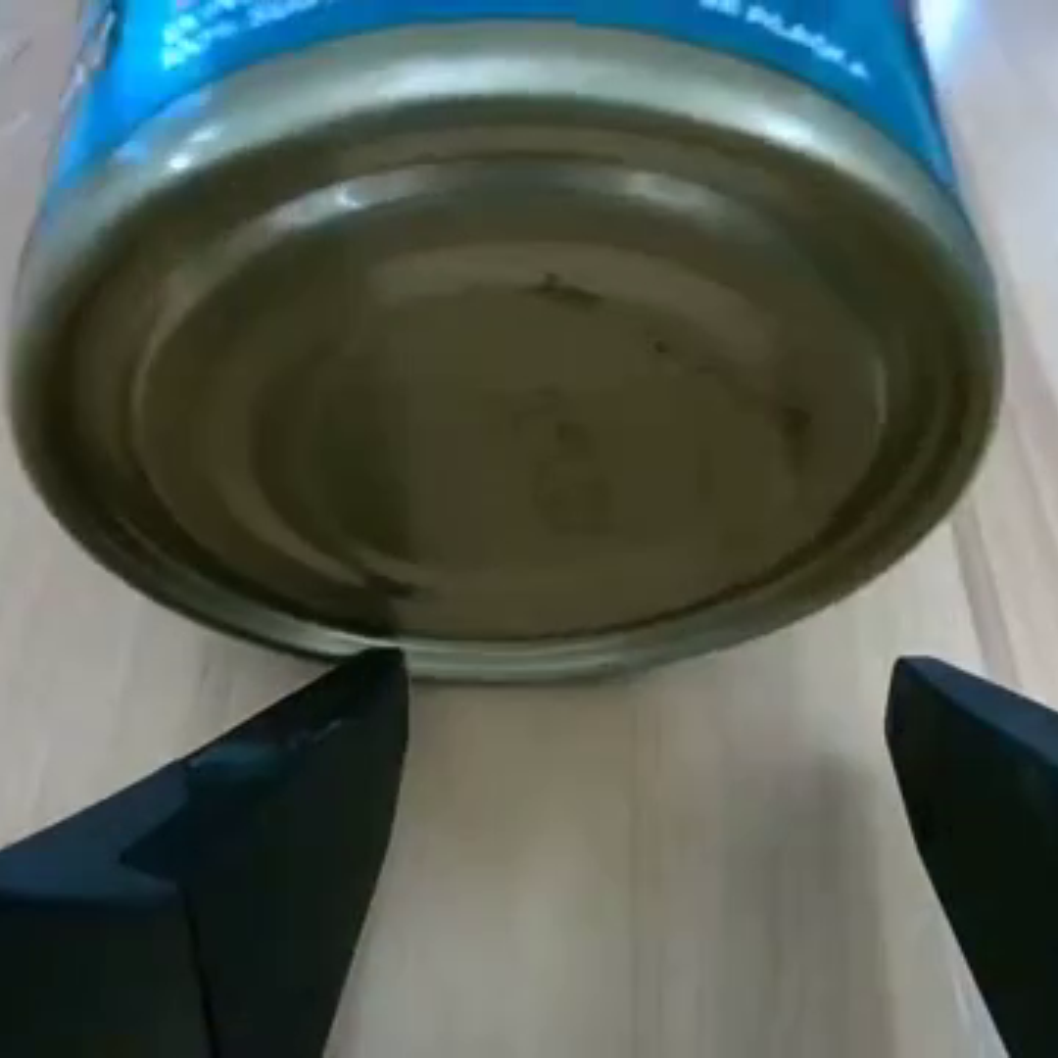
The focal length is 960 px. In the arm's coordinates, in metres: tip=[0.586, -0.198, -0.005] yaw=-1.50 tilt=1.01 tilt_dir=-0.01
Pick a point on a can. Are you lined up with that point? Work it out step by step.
Can: pixel (577, 333)
Going straight down, the gripper lands at: (625, 704)
Offset right in the image ≈ -0.014 m
Offset up in the image ≈ 0.003 m
Image right, in the arm's axes = (cos(yaw), sin(yaw)) = (cos(-1.50), sin(-1.50)) = (0.071, -0.997)
Image up, in the arm's axes = (-sin(yaw), cos(yaw)) = (0.997, 0.071)
Move = offset right · image right + offset up · image up = -0.014 · (0.071, -0.997) + 0.003 · (0.997, 0.071) = (0.002, 0.014) m
Target = tip + move = (0.586, -0.198) + (0.002, 0.014) = (0.588, -0.184) m
Length of the move = √(0.002² + 0.014²) = 0.014 m
Lined up (within 0.02 m)? 0.014 < 0.02, so yes
